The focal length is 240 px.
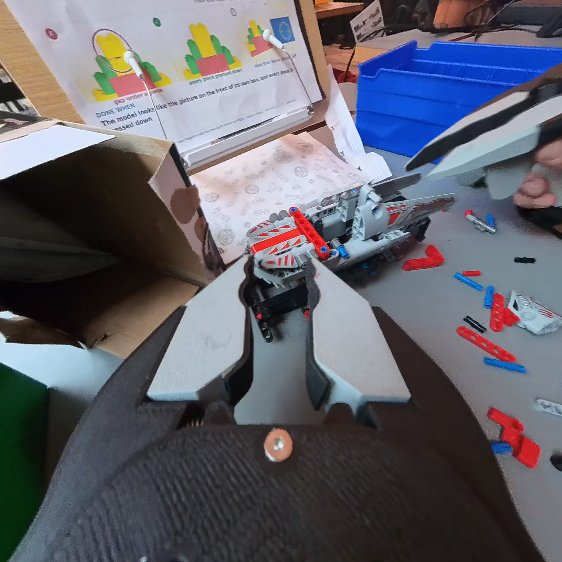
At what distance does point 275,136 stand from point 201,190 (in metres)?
0.12

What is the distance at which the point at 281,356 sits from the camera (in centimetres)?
18.9

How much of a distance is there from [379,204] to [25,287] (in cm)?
32.1

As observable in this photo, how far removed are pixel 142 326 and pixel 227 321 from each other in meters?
0.16

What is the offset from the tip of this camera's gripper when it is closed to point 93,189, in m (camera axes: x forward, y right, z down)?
(0.021, -0.138, -0.052)

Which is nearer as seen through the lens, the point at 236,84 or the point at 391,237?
the point at 391,237

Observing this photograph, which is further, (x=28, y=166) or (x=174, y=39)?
(x=174, y=39)

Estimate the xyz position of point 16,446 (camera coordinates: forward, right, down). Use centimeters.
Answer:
(13.8, -15.5, 9.7)

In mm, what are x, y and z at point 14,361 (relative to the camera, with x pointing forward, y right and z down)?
(195, -220, 67)

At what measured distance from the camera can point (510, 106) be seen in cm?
18.8

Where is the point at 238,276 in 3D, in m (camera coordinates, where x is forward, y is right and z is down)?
(0.111, -0.020, -0.002)

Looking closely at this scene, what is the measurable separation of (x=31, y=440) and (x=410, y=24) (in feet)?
11.24

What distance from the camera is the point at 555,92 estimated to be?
18.0 centimetres

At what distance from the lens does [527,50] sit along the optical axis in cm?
35.1

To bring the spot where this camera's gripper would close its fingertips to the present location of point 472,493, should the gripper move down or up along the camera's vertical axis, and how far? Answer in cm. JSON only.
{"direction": "down", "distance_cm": 5.6}

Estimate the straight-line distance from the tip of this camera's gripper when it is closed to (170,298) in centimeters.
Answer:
12.9

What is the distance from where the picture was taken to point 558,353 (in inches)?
7.06

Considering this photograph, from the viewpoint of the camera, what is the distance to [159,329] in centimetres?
8.3

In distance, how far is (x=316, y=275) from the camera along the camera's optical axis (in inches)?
4.44

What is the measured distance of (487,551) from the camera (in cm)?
3.8

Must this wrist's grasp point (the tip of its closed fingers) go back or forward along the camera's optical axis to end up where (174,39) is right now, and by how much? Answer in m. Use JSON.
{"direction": "forward", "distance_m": 0.073}

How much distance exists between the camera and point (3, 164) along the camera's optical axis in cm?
9.8

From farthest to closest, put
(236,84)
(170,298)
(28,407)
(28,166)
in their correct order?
1. (236,84)
2. (170,298)
3. (28,407)
4. (28,166)

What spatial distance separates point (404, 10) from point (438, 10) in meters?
2.56

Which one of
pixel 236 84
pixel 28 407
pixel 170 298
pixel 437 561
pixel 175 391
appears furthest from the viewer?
pixel 236 84

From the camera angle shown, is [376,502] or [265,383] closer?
[376,502]

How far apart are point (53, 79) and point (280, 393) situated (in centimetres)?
30.0
